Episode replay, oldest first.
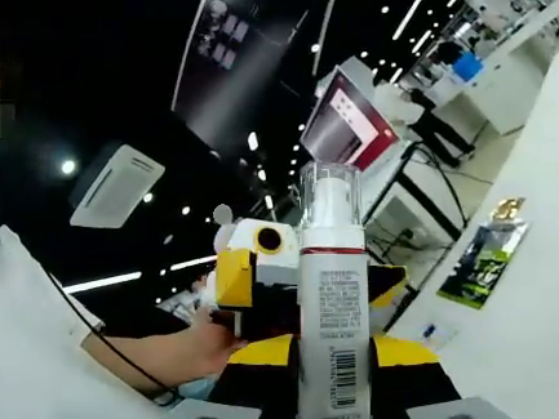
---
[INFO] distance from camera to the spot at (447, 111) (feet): 9.9
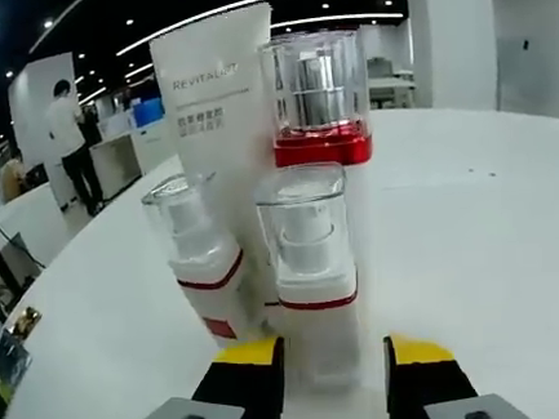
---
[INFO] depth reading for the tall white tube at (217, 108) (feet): 0.3
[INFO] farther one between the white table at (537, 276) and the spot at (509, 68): spot at (509, 68)
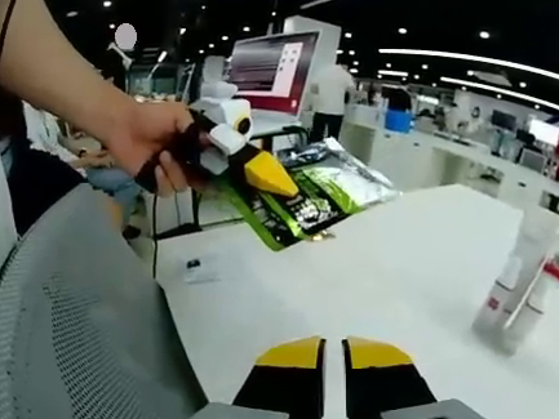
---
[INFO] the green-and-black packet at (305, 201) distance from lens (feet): 0.8
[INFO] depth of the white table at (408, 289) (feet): 1.2
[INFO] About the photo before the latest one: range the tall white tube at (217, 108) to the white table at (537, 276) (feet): 0.8
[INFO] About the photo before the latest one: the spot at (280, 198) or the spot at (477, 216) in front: spot at (280, 198)
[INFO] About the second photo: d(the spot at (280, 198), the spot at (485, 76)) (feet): 9.2
